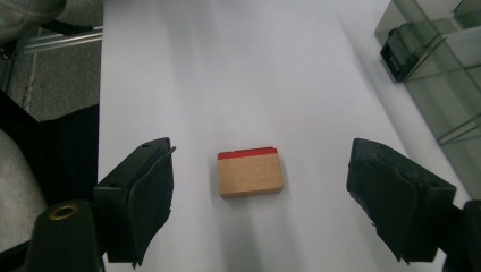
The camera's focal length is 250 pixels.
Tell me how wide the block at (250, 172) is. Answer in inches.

1.0 inches.

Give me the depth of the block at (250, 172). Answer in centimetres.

13.7 centimetres.

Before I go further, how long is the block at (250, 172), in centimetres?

3.5 centimetres.

